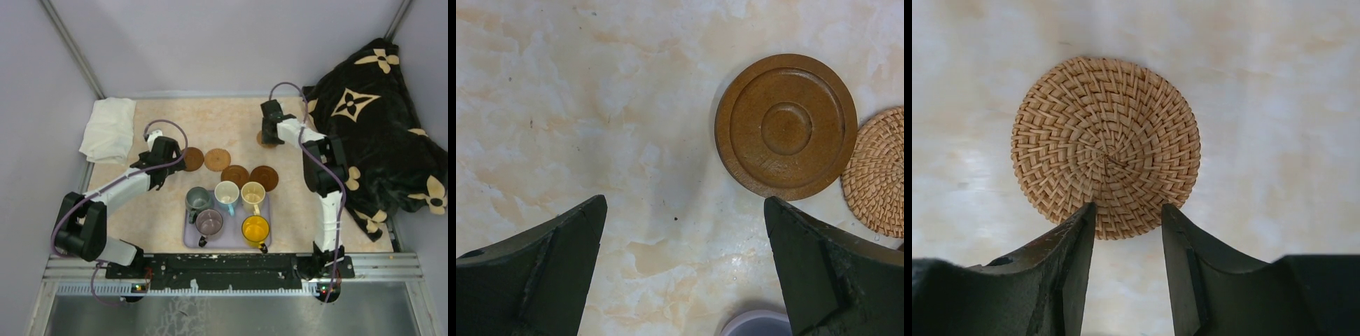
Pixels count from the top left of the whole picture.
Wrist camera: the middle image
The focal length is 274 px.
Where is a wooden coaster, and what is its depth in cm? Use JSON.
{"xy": [785, 126], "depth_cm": 21.0}
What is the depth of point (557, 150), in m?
0.201
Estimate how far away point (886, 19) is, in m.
0.216
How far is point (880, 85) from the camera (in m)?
0.219
